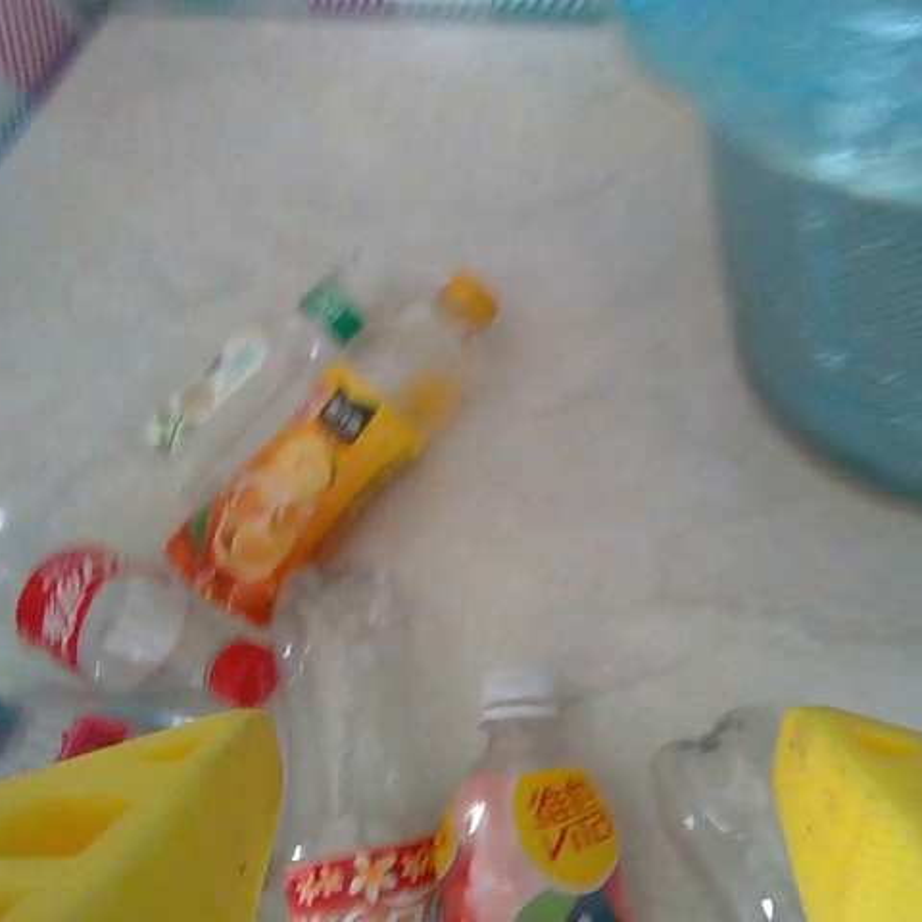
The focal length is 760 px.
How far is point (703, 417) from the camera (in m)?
0.37
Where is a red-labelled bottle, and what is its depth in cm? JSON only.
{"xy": [91, 615], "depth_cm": 34.9}
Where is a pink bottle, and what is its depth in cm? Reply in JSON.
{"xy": [533, 828], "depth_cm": 25.8}
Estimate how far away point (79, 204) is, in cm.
57.8
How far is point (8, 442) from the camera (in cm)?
49.7
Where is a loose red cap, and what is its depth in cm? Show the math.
Position in the image: (244, 673)
Edge pixels: (208, 672), (277, 672)
Apparent size = 277 - 208 = 69 px
True size ≈ 3.0 cm
Distance = focal length × true size / apparent size = 760 × 3.0 / 69 = 33.0 cm
